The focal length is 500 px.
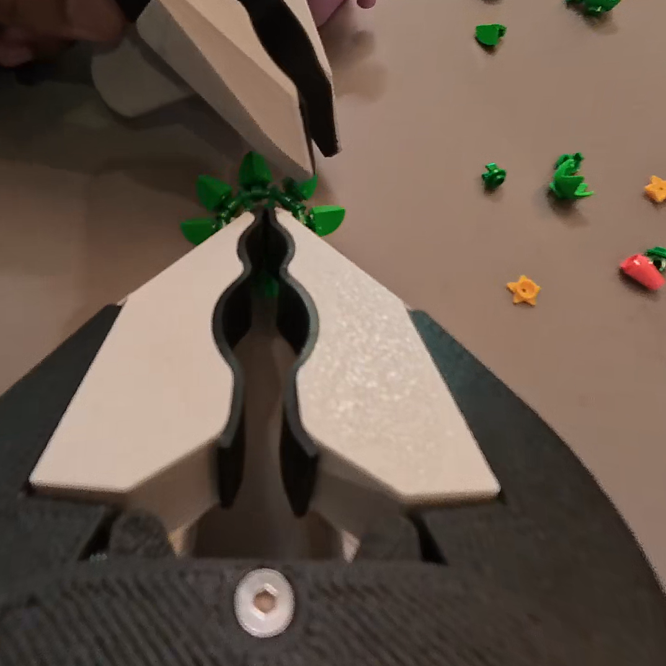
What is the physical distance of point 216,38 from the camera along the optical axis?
113 mm

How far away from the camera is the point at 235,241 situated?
0.11 metres

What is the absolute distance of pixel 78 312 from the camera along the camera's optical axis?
0.16 m

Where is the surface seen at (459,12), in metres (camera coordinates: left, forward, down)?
(-0.053, 0.203, -0.138)

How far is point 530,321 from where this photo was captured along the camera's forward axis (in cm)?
17.3

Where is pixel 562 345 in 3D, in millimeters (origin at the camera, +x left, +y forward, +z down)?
(-71, 172, 1)

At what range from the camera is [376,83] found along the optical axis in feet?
0.62

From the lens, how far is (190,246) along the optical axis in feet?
0.55

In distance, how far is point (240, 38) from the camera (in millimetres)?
118

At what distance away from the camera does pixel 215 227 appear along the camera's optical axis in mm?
148

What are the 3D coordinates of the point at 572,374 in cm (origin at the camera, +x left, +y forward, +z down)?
(-7.2, 17.1, 1.0)

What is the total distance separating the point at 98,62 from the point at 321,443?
5.43 inches

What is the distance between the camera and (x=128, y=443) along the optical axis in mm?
70

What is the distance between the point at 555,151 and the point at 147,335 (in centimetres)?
17.0
